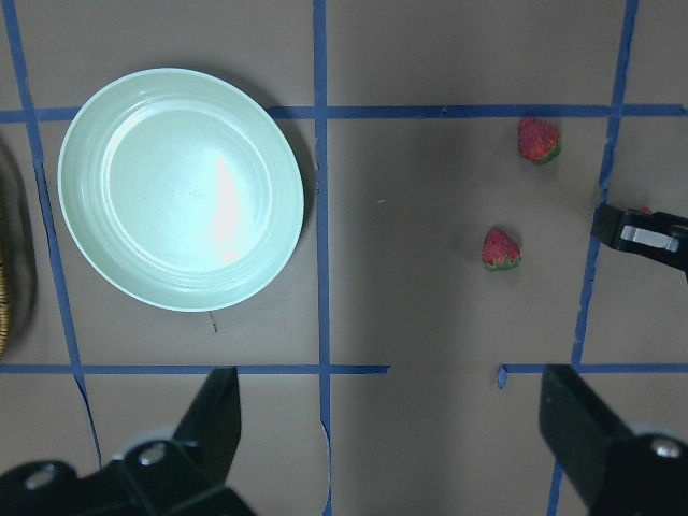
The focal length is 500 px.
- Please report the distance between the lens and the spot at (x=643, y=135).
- About 40.9 centimetres.
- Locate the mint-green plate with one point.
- (x=180, y=189)
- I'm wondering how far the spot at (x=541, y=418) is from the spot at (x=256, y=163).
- About 32.3 centimetres.
